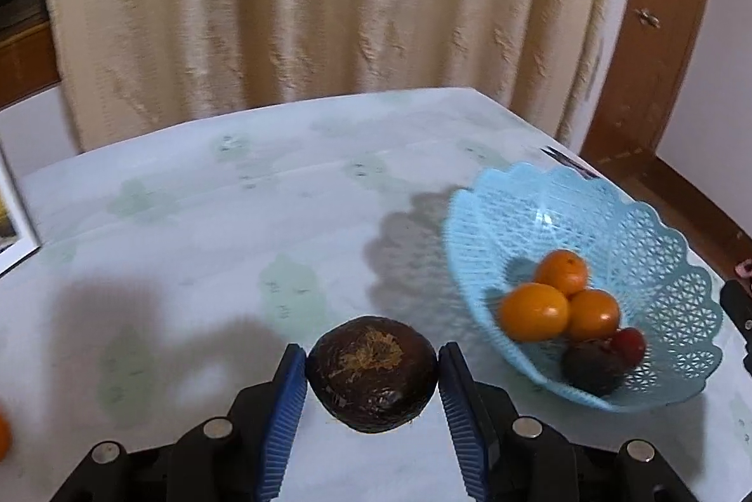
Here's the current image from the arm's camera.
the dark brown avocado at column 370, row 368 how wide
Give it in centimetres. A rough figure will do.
About 4 cm
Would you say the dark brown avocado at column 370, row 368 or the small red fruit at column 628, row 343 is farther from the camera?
The small red fruit
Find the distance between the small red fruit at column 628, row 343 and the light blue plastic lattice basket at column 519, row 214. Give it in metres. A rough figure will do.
About 0.14 m
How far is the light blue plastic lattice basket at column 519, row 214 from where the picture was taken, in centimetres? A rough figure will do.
About 29 cm
